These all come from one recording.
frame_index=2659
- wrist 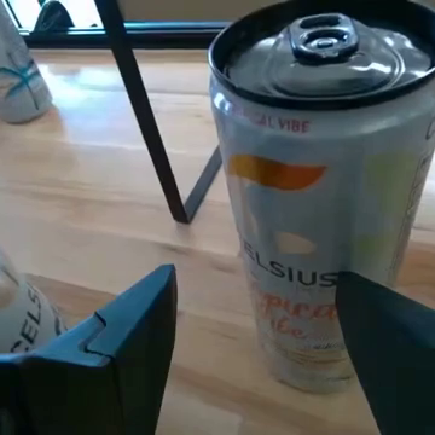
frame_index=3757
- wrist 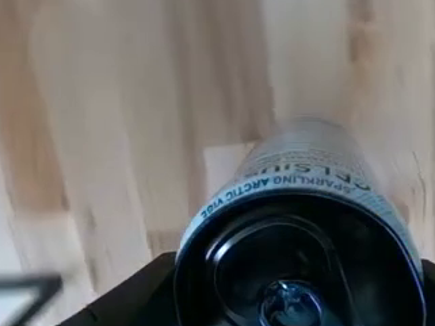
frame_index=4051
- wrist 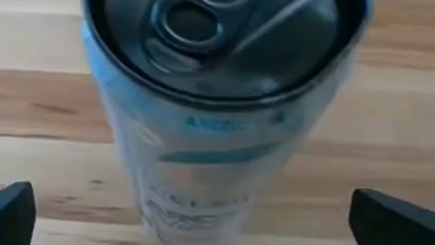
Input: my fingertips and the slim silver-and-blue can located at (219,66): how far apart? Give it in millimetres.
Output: 44 millimetres.
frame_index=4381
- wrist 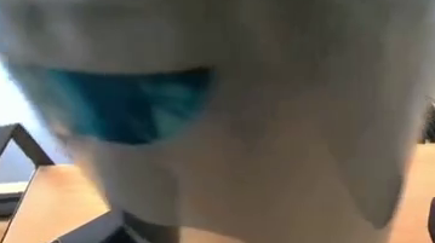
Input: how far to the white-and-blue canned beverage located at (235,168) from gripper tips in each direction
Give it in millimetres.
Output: 14 millimetres to the left, then 36 millimetres up, then 51 millimetres back.
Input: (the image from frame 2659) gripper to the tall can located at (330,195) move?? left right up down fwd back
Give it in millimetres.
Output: 13 millimetres to the right, then 28 millimetres up, then 8 millimetres back.
